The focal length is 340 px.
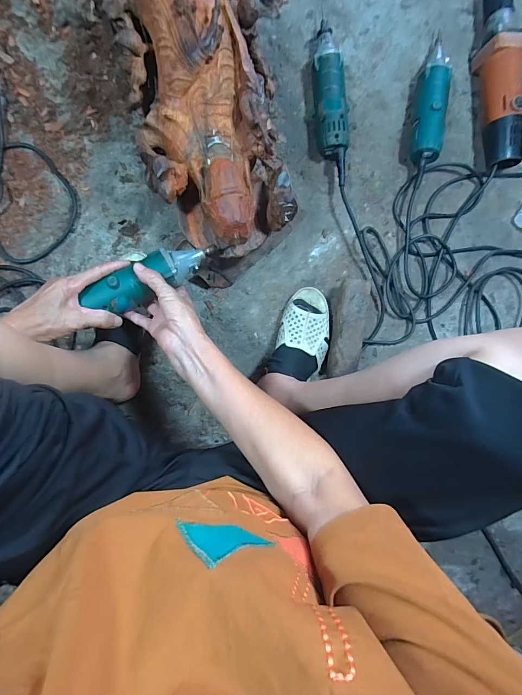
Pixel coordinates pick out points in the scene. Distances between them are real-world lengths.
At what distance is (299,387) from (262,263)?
246 millimetres

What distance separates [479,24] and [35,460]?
37.06 inches

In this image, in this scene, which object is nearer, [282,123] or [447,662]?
[447,662]

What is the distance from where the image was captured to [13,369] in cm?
26.8

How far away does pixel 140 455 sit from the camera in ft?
1.182

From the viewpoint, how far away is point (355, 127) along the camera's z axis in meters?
0.612

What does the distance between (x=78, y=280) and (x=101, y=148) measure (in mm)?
291

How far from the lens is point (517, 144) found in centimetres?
58.6

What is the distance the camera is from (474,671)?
16.3cm

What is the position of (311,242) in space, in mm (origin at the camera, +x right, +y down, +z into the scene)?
(91, -190, 623)

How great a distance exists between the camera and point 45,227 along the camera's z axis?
0.564 m

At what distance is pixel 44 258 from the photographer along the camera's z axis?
56.6 centimetres

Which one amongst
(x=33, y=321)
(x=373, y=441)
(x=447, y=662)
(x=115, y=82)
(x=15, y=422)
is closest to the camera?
(x=447, y=662)

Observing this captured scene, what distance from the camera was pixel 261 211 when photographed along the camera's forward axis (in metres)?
0.519

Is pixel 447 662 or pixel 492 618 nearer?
pixel 447 662

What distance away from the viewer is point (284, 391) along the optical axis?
51.6 centimetres

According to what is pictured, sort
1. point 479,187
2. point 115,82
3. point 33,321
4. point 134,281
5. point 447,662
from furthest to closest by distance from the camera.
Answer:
point 479,187 → point 115,82 → point 134,281 → point 33,321 → point 447,662

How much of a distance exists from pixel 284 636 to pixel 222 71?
0.562m

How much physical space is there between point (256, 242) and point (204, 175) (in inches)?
4.57

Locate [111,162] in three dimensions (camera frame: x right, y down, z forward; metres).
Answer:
(-0.249, -0.307, 0.573)

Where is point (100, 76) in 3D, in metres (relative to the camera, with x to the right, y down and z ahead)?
(-0.262, -0.443, 0.561)

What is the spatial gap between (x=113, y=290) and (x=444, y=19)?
751 mm

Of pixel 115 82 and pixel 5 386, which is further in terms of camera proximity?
pixel 115 82
